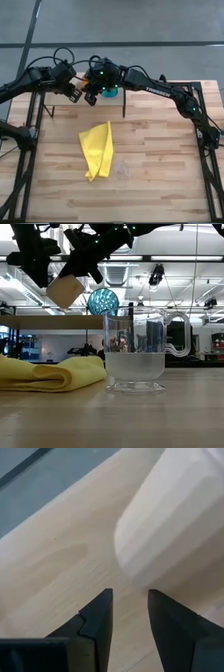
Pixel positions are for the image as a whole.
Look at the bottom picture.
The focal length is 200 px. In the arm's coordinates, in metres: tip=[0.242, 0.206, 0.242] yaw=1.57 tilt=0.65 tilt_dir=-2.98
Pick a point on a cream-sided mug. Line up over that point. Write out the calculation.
Cream-sided mug: pixel (210, 522)
Where the gripper would land: (135, 608)
Gap right in the picture ≈ 0.032 m
Gap up in the picture ≈ 0.023 m
Picture right, in the arm's axes = (cos(yaw), sin(yaw)) = (cos(1.57), sin(1.57)) = (0.001, 1.000)
Picture up, in the arm's axes = (-sin(yaw), cos(yaw)) = (-1.000, 0.001)
Move = gap right * picture right + gap up * picture up = 0.032 * (0.001, 1.000) + 0.023 * (-1.000, 0.001) = (-0.023, 0.032) m
Target = tip + move = (0.242, 0.206) + (-0.023, 0.032) = (0.219, 0.238) m
Length of the move = sqrt((-0.023)^2 + 0.032^2) = 0.039 m
Lined up before moving (within 0.02 m)? 0.039 >= 0.02, so no
